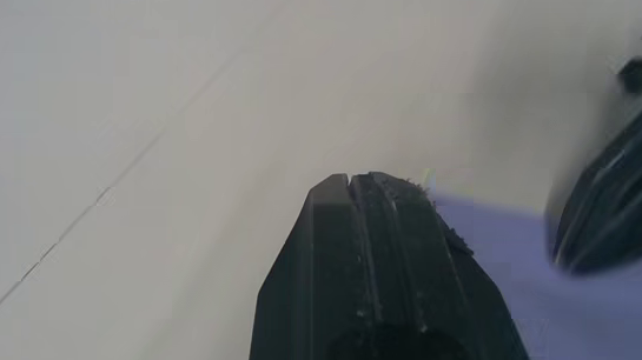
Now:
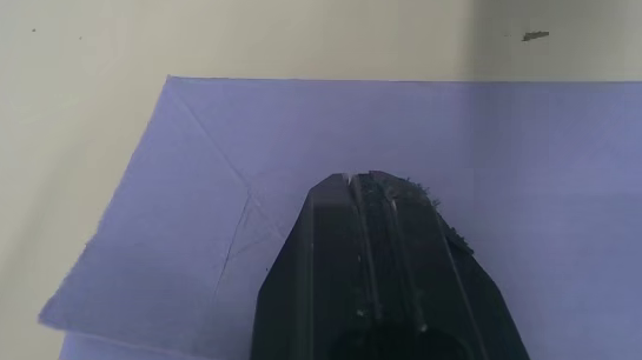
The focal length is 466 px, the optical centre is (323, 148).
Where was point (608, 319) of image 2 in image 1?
out of view
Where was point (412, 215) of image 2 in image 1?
on the gripper
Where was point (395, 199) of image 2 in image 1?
on the gripper
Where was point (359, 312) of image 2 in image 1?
on the gripper
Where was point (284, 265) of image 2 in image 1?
on the gripper
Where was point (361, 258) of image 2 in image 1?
on the gripper
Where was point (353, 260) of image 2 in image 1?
on the gripper
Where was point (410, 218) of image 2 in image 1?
on the gripper
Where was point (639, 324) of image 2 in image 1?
out of view
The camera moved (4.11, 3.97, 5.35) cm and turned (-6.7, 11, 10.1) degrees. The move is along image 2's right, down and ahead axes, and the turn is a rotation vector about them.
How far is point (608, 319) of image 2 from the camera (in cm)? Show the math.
In image 1: out of view, so can't triangulate
Depth by eye ≈ 7.8 cm
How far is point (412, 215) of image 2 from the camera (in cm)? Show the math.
In image 1: it moves with the camera, so can't triangulate
Depth by eye ≈ 7.0 cm
